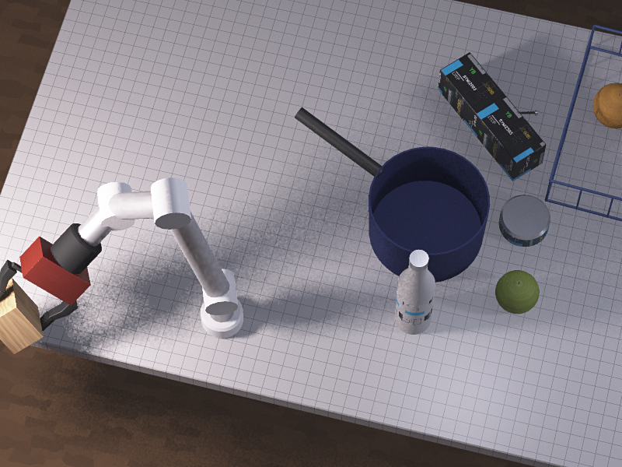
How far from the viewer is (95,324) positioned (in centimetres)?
340.5

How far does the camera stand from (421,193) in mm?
3506

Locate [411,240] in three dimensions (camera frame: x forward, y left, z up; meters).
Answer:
(3.467, -0.170, -0.011)

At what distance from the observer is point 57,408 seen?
4007 millimetres

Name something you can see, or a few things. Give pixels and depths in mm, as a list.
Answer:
- block (19, 318): 3235 mm
- can (524, 220): 3448 mm

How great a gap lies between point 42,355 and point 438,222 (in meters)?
0.98

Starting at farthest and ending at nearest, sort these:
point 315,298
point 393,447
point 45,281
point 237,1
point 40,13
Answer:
1. point 40,13
2. point 393,447
3. point 237,1
4. point 315,298
5. point 45,281

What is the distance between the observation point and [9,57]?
14.291ft

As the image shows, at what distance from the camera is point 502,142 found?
11.403 ft

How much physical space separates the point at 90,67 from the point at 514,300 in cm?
86.7

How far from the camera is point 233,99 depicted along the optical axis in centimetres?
359.3

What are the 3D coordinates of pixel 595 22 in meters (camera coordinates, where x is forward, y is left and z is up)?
(4.389, -0.607, 0.449)

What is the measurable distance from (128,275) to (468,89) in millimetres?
662

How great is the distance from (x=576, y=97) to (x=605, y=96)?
83 millimetres

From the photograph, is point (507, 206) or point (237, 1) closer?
point (507, 206)

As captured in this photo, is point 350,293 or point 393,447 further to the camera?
point 393,447

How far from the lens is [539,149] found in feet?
11.39

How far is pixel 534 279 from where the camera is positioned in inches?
133.22
